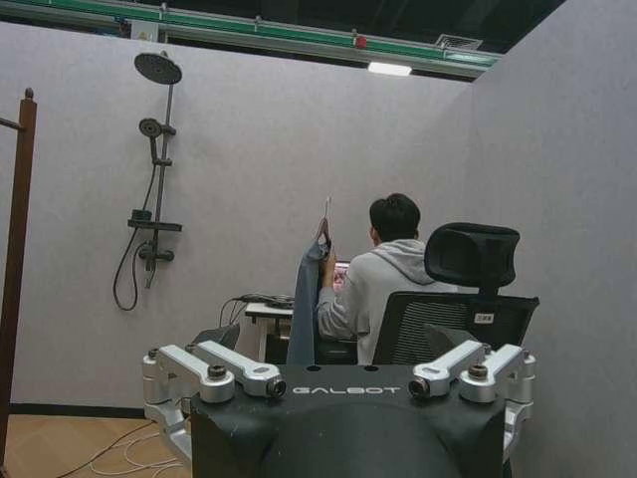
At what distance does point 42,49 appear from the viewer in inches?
85.02

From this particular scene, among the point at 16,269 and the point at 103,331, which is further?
the point at 103,331

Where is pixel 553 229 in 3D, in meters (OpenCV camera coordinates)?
(0.966, -0.048, 1.568)

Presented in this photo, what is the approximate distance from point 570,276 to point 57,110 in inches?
104.36

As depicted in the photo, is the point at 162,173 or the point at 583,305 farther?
the point at 162,173

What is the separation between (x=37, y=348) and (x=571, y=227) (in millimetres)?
2665

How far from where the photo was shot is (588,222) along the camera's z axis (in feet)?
4.57

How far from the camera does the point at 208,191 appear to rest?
2.23 metres

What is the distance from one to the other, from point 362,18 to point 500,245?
14.776 ft

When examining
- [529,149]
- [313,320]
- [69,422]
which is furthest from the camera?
[69,422]

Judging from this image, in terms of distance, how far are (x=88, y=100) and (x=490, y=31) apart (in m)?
4.48

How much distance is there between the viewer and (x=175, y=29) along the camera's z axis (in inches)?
147.57

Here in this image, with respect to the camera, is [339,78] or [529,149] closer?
[529,149]

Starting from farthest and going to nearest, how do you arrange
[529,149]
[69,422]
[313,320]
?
[69,422], [529,149], [313,320]

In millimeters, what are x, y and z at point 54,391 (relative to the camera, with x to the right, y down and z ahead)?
(-1437, 830, 2129)

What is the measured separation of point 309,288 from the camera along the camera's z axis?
4.419 feet

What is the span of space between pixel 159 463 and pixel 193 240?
1122 mm

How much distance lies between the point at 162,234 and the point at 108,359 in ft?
2.49

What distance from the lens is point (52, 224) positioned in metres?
2.15

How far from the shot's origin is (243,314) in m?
2.23

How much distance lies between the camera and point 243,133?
2258 mm

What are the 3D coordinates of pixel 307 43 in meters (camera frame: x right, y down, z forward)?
(-0.078, -1.989, 3.901)

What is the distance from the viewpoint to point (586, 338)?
136.2 cm
